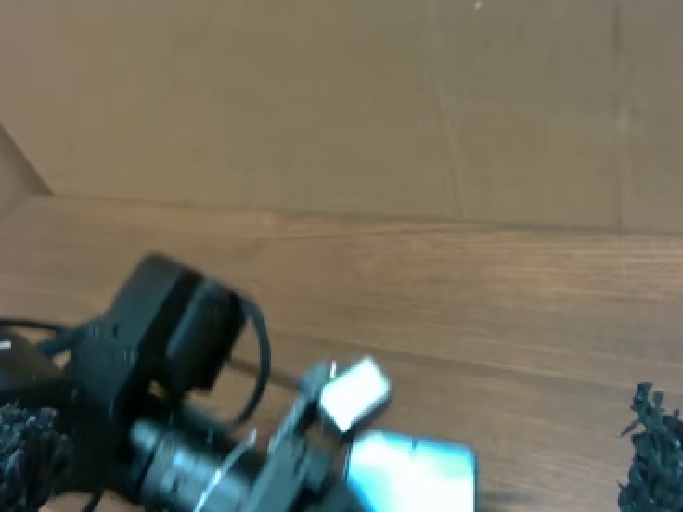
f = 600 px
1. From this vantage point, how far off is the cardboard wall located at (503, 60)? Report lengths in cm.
Its depth is about 47.1 centimetres.
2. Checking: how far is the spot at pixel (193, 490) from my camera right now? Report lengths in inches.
The spot at pixel (193, 490) sits about 11.8 inches away.
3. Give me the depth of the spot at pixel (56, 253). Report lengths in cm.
About 81.4 centimetres from the camera.
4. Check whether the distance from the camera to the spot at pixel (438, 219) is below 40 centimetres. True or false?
false
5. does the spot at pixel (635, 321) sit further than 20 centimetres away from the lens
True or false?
true
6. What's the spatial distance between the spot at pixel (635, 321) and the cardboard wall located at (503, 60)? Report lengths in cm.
Somewhere around 23.0 centimetres.
